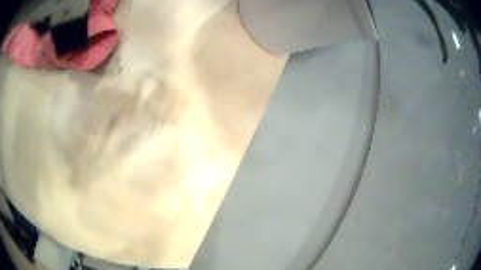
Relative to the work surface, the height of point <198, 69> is 0 cm.
